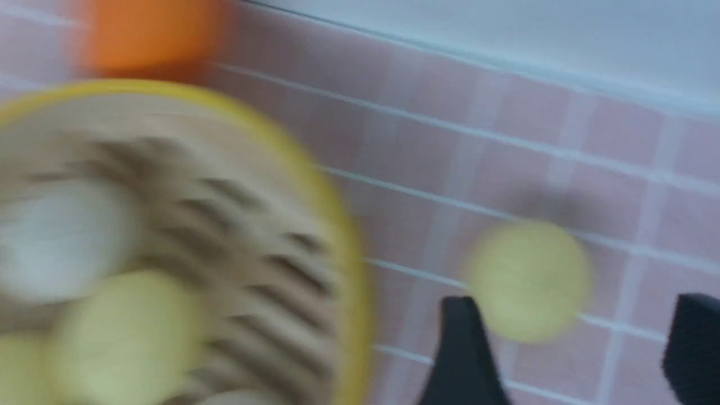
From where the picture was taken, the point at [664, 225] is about 265 millimeters away.
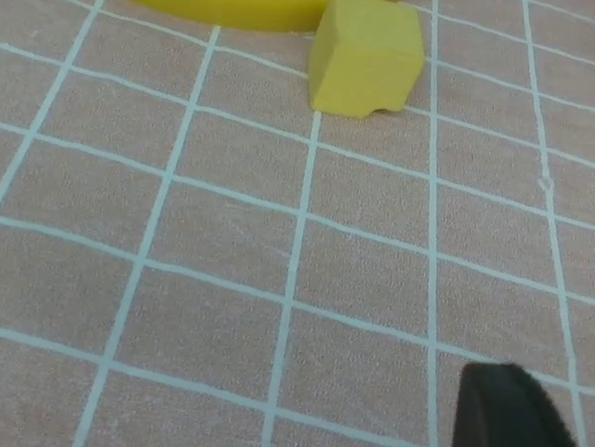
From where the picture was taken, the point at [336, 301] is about 303 millimeters away.
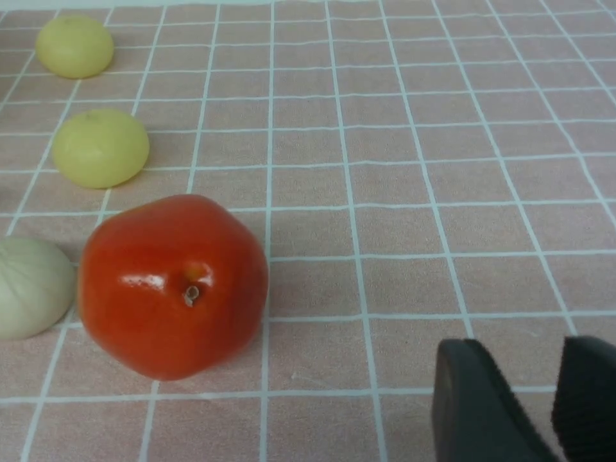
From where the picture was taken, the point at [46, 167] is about 374 millimeters away.
